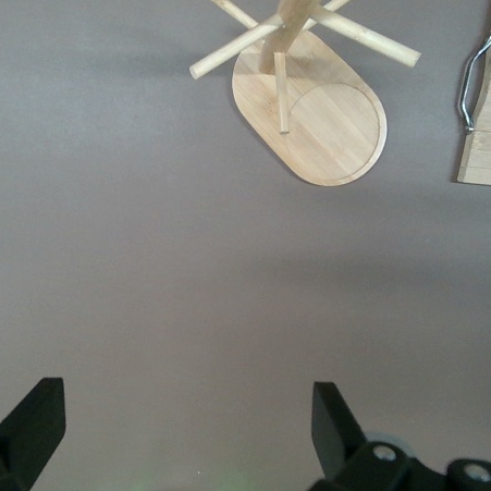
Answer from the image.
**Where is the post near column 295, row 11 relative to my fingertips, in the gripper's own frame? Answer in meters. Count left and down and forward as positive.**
(-0.062, -0.203, 0.125)

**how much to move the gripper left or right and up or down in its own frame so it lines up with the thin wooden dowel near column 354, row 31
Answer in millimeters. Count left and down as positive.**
(-101, -193)

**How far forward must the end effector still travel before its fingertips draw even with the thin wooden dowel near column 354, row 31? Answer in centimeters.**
12.9

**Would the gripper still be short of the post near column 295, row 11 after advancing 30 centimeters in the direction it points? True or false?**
false

